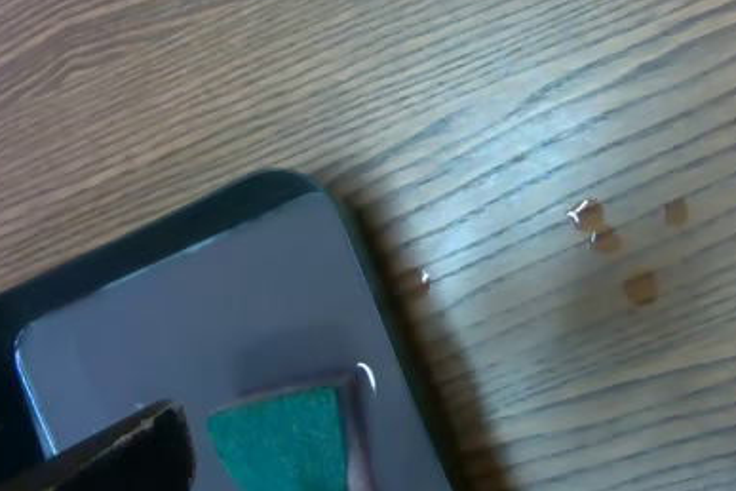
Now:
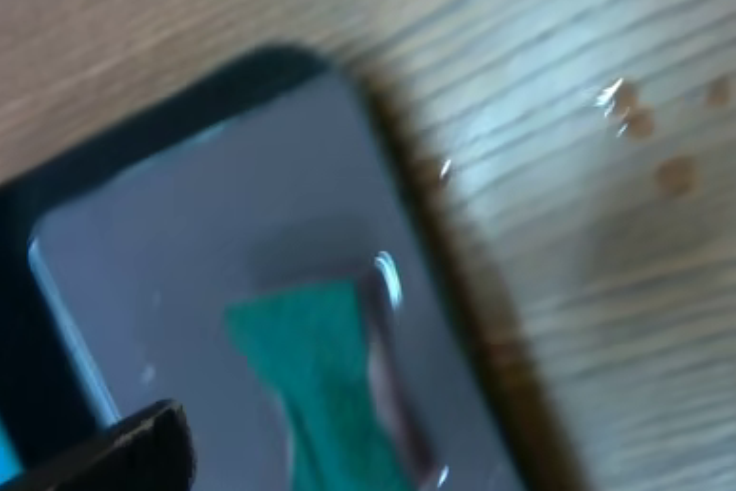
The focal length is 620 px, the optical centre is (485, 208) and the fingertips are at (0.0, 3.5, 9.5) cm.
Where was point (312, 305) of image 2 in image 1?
[295, 412]
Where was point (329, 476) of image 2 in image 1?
out of view
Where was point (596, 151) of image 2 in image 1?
[567, 265]
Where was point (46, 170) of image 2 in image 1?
[41, 277]
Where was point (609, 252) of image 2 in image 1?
[580, 360]
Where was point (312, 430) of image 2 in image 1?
out of view
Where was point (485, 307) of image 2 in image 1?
[462, 415]
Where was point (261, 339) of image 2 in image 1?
[242, 447]
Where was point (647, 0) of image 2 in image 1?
[611, 129]
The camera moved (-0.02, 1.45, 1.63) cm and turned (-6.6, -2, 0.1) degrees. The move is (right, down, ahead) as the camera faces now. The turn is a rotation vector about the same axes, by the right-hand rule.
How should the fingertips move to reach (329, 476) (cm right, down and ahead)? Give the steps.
Same point in image 1: out of view, so can't triangulate
Estimated depth ≈ 23.4 cm
Right of the camera = (x - centre x) * depth / focal length = (329 - 485) * 23.4 / 620 = -5.9 cm
Down from the camera = (y - centre y) * depth / focal length = (476 - 208) * 23.4 / 620 = 10.1 cm
From the fingertips = (right, down, depth) - fingertips = (-5.9, 10.1, 23.4) - (0.0, 3.5, 9.5) = (-5.9, 6.6, 13.9) cm
Would closing now pinch that exact spot? no
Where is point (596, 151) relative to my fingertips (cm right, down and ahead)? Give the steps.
Same point in image 1: (567, 265)
Lens distortion: small
Without the rotation = (567, 265) rotated by (6.6, 2, -0.1) degrees = (589, 193)
Parallax in y = 193 - 151 = 42 px
Pixels from centre = 193 - 208 = -15 px
Depth = (focal length * move down - pixels from centre * move ahead) / parallax = (620 * 1.45 - (-15) * 1.63) / 42 = (899 - (-24.45)) / 42 = 923.45 / 42 = 22.0 cm
Right of the camera = (x - centre x) * depth / focal length = (596 - 485) * 22.0 / 620 = 3.9 cm
Down from the camera = (y - centre y) * depth / focal length = (151 - 208) * 22.0 / 620 = -2.0 cm
From the fingertips = (right, down, depth) - fingertips = (3.9, -2.0, 22.0) - (0.0, 3.5, 9.5) = (3.9, -5.5, 12.5) cm
Would closing now pinch that exact spot? no
